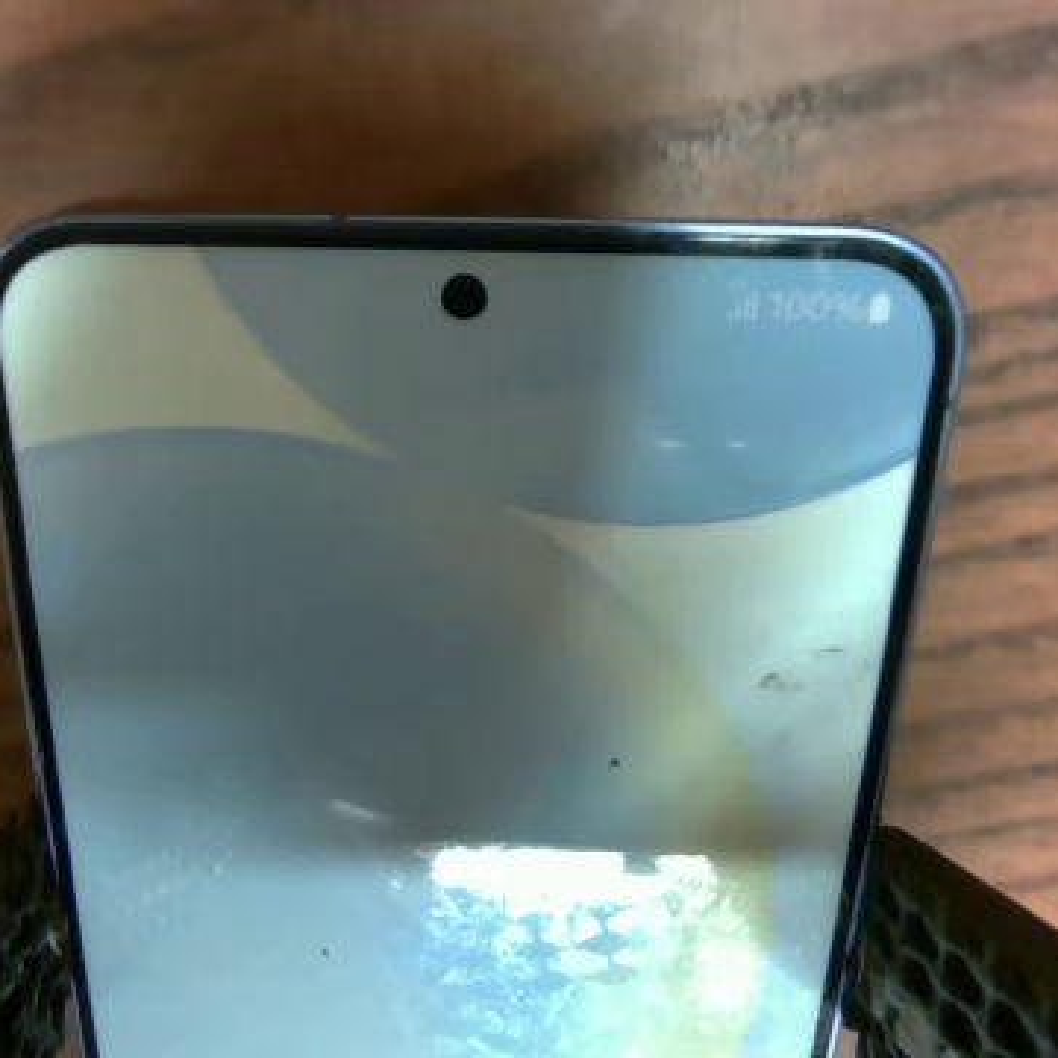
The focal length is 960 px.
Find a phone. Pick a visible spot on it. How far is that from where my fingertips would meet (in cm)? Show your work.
Where the fingertips would meet: pixel (460, 869), depth ≈ 9.5 cm
Phone: pixel (462, 483), depth ≈ 7.6 cm
Forward = object depth - fingertip depth = 7.6 - 9.5 = -1.9 cm
Right of the fingertips ≈ 0.0 cm
Down from the fingertips ≈ -3.7 cm
Total distance = sqrt(forward^2 + right^2 + down^2) = sqrt((-1.9)^2 + 0.0^2 + (-3.7)^2) = 4.2 cm
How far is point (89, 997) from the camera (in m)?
0.09
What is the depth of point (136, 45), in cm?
7.3
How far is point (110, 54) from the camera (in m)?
0.07
